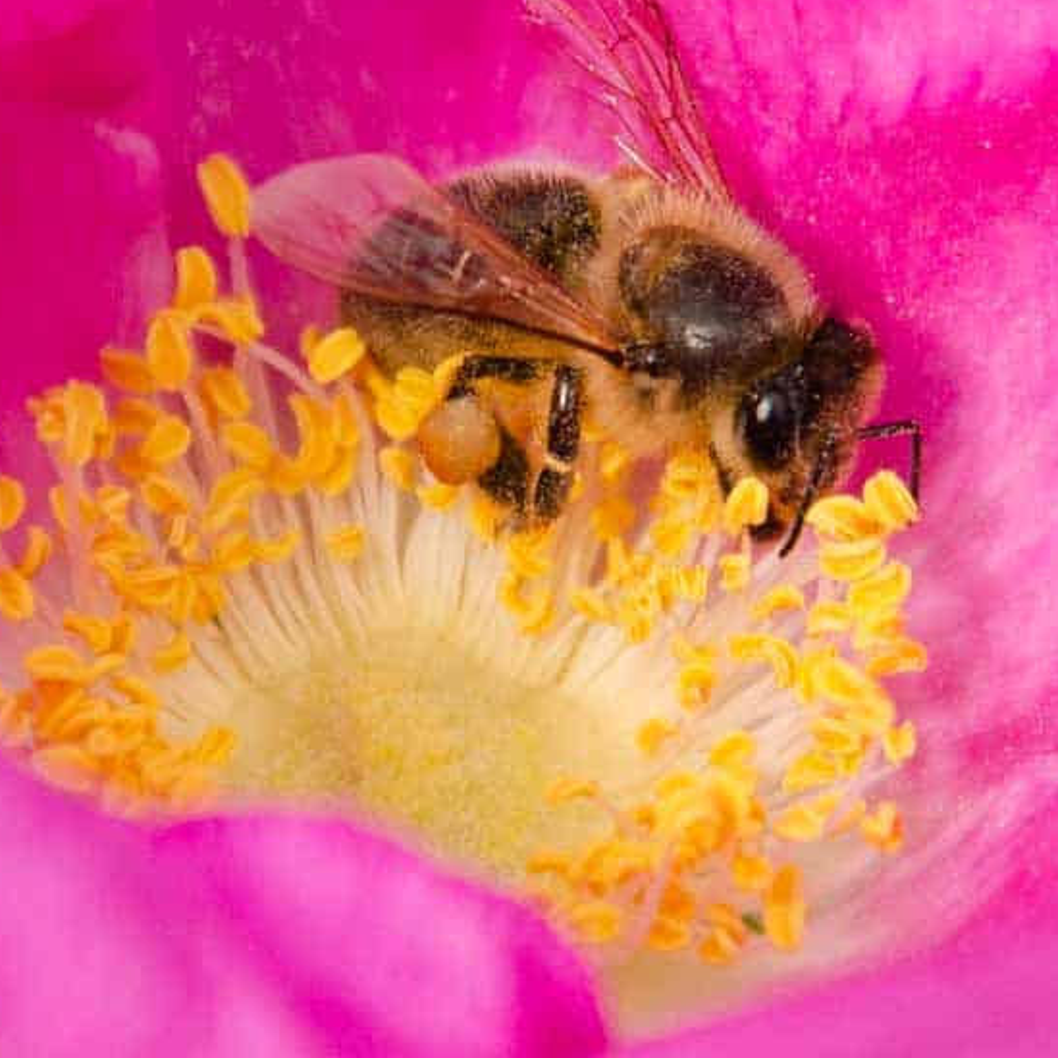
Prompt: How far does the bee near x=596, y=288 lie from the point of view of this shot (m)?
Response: 0.107 m.

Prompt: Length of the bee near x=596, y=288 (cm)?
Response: 1.6 cm.

